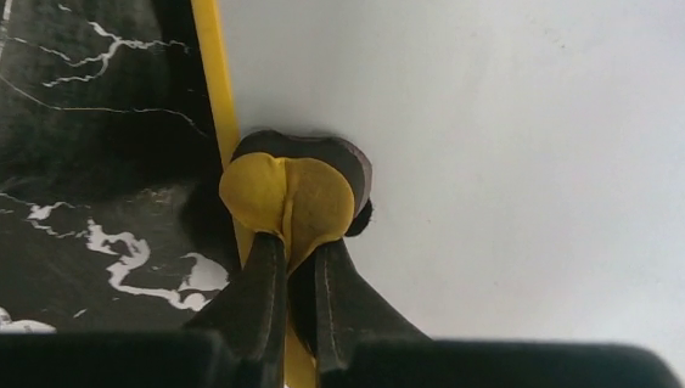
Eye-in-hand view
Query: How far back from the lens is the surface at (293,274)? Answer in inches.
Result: 4.2
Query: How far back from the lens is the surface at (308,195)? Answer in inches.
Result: 5.0
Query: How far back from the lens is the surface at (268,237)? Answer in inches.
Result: 5.2
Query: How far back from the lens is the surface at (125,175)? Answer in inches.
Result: 6.4
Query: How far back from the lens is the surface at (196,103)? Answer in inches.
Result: 6.5
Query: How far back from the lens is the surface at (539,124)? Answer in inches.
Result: 7.6
